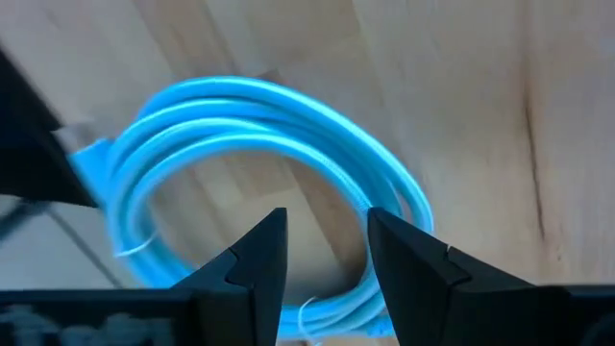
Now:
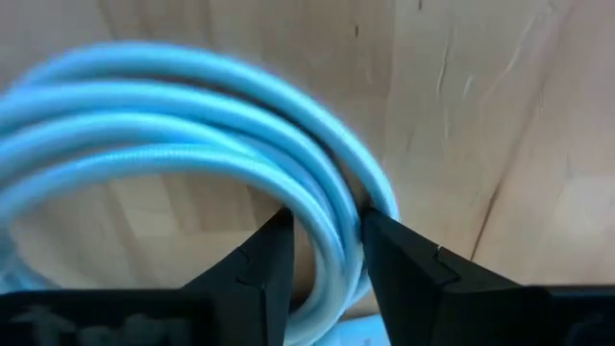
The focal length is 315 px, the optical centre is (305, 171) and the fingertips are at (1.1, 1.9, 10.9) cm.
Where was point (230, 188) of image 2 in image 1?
[270, 158]
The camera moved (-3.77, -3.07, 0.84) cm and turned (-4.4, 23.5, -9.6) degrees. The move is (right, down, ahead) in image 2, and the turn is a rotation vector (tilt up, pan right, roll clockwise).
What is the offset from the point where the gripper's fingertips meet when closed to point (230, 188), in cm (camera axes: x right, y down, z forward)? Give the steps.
In image 1: (270, 158)
Lens distortion: small
With the camera's turn undone = (270, 158) rotated by (4.4, -23.5, 9.6) degrees = (130, 111)
Parallax in x = 130 - 230 = -100 px
Pixels from centre = 130 - 305 = -175 px
Depth = (focal length × move right - pixels from centre × move ahead) / parallax = (315 × (-3.77) - (-175) × 0.84) / (-100) = (-1187.55 - (-147)) / (-100) = -1040.55 / (-100) = 10.4 cm
Right of the camera = (x - centre x) × depth / focal length = (230 - 305) × 10.4 / 315 = -2.5 cm
Down from the camera = (y - centre y) × depth / focal length = (188 - 171) × 10.4 / 315 = 0.6 cm
From the fingertips = (right, down, depth) - fingertips = (-2.5, 0.6, 10.4) - (1.1, 1.9, 10.9) = (-3.6, -1.3, -0.5) cm
If I closed now, would that point be between the fingertips? maybe
